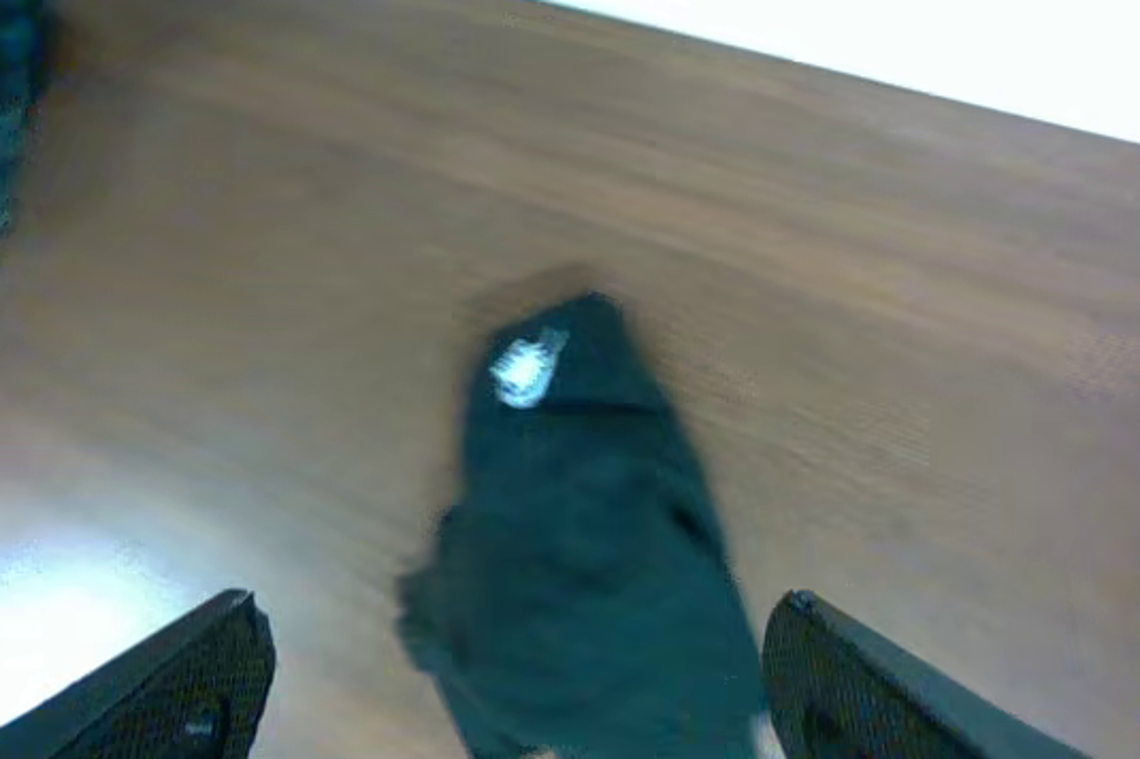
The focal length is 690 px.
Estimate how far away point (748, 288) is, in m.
0.418
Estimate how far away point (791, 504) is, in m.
0.385
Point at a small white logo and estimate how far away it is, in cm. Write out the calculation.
Pixel: (527, 365)
Edges: (506, 404), (541, 333)
Apparent size = √((541 - 506)² + (404 - 333)²) = 79 px
Real size ≈ 4.6 cm
Distance = focal length × real size / apparent size = 690 × 4.6 / 79 = 40.2 cm
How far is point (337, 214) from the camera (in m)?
0.493
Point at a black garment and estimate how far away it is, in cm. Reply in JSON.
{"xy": [574, 630], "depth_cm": 33.5}
